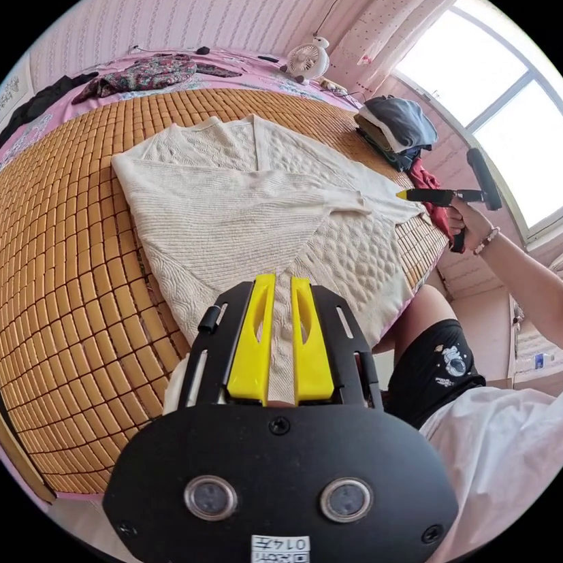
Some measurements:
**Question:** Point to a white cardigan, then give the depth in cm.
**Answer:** [257, 213], 26cm

